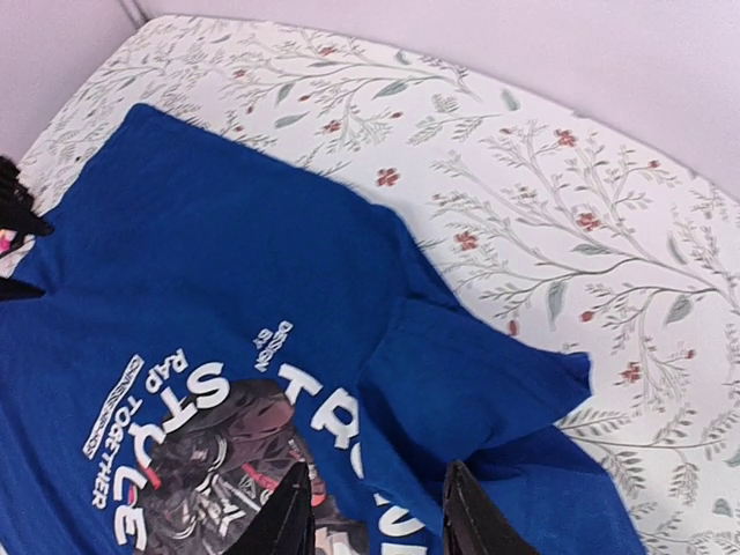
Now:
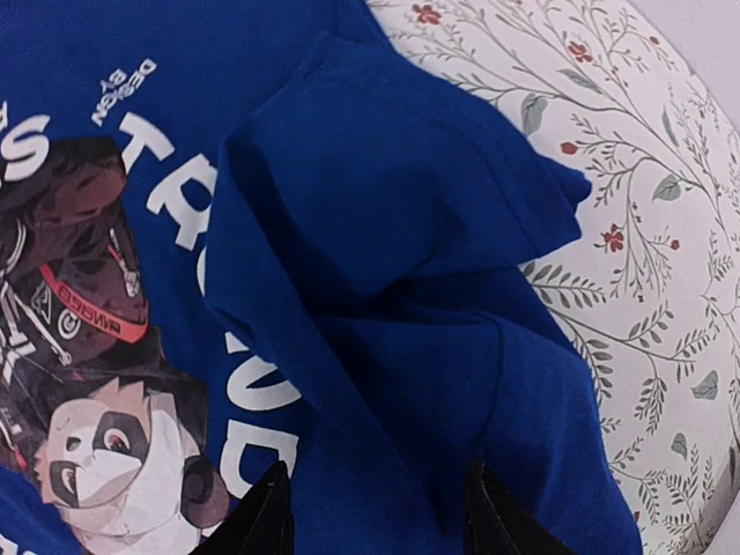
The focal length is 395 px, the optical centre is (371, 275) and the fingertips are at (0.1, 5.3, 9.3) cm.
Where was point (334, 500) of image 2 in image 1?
out of view
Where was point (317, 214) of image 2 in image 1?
[419, 426]
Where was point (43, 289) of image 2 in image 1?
[247, 478]
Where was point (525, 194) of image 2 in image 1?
[544, 386]
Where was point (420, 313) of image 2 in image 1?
[487, 472]
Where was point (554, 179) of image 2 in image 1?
[563, 371]
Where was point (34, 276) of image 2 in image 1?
[238, 471]
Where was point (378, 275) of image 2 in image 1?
[459, 455]
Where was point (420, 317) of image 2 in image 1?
[486, 475]
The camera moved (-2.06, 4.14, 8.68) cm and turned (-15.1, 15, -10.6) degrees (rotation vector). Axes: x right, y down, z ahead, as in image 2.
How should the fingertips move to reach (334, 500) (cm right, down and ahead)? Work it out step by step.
In image 1: out of view, so can't triangulate
Estimated depth ≈ 11.8 cm
Right of the camera ≈ -1.2 cm
Down from the camera ≈ 7.6 cm
Offset = (right, down, depth) - fingertips = (-1.2, 7.6, 11.8) - (0.1, 5.3, 9.3) = (-1.3, 2.3, 2.5) cm
Between the fingers? no
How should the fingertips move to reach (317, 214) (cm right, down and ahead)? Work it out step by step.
In image 1: (419, 426)
Lens distortion: too large to triangulate
Estimated depth ≈ 11.5 cm
Right of the camera = (x - centre x) * depth / focal length = (317 - 371) * 11.5 / 395 = -1.6 cm
Down from the camera = (y - centre y) * depth / focal length = (214 - 275) * 11.5 / 395 = -1.8 cm
Offset = (right, down, depth) - fingertips = (-1.6, -1.8, 11.5) - (0.1, 5.3, 9.3) = (-1.7, -7.1, 2.2) cm
Between the fingers? no
